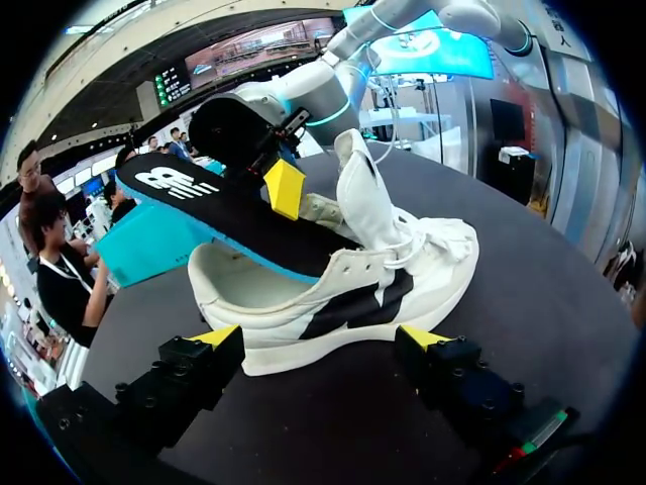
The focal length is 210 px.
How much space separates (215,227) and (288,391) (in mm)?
149

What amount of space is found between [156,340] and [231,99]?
32.5 cm

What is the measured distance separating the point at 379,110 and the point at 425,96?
1866 mm

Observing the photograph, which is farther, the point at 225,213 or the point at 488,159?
the point at 488,159

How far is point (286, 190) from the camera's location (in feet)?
0.468

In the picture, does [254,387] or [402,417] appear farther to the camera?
[254,387]

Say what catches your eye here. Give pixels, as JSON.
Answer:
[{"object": "shoe", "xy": [344, 283]}]

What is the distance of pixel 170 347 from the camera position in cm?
6.1

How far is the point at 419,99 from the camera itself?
2802mm

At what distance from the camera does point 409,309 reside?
154 millimetres

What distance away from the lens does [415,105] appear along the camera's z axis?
116.96 inches

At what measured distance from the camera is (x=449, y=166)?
1603 millimetres

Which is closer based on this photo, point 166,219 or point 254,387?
point 254,387

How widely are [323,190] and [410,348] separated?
465 millimetres

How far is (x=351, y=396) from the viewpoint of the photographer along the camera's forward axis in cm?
14.3

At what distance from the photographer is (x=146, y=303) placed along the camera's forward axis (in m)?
0.298

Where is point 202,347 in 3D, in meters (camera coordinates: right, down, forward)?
(-0.046, 0.039, 0.068)

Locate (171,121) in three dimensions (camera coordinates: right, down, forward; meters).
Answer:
(-5.157, -4.317, 5.030)
